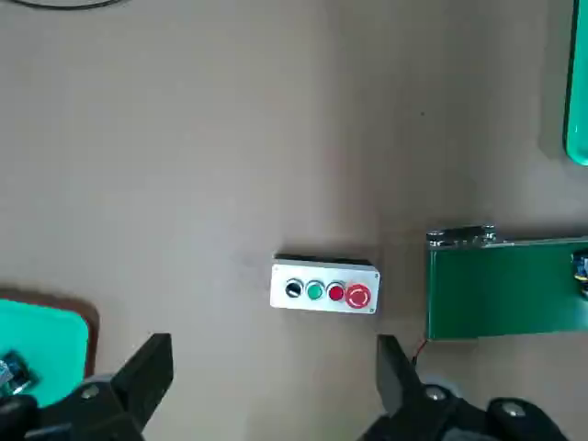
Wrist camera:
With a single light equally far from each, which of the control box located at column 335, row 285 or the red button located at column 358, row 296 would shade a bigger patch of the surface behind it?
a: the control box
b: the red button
a
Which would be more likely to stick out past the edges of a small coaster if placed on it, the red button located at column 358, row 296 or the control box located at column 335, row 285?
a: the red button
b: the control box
b
